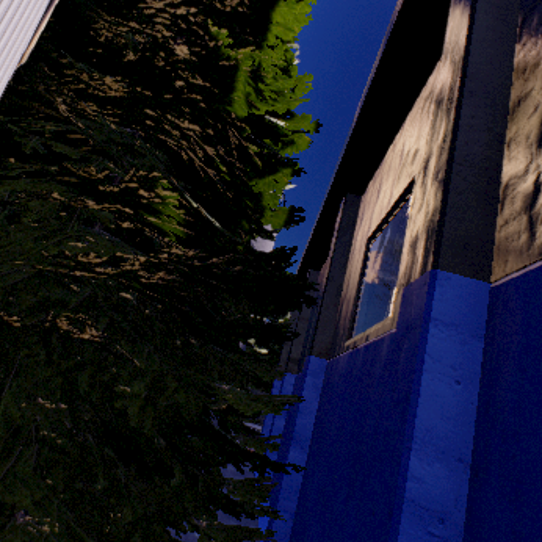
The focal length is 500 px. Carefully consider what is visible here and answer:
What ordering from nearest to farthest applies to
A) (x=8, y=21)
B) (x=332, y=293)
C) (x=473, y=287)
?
(x=8, y=21)
(x=473, y=287)
(x=332, y=293)

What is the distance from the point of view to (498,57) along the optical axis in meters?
5.38

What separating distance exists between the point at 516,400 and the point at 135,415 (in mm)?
3193

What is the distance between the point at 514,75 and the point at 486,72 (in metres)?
0.26

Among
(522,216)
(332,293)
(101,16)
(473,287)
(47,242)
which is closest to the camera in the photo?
(522,216)

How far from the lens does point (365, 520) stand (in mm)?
5146

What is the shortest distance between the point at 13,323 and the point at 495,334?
4008 mm

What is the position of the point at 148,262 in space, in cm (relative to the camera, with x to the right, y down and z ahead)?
(-113, -10, 451)

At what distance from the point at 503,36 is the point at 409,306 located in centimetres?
310

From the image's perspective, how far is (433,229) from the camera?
16.6ft

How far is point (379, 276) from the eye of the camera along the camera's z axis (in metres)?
10.6

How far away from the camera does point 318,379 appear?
14433mm

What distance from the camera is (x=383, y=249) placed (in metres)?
11.0

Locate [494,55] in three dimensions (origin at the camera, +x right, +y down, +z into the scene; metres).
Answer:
(2.36, -2.34, 5.38)

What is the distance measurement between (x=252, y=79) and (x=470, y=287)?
3462mm

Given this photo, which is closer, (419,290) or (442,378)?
(442,378)

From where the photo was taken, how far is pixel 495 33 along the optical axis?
5446 mm

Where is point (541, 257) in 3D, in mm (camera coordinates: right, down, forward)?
(1955, -147, 4000)

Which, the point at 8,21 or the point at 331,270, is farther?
the point at 331,270

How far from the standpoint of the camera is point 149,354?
648 centimetres

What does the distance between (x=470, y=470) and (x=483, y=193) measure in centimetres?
239

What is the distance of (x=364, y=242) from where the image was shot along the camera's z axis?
13007 mm

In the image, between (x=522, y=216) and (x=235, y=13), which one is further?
(x=235, y=13)
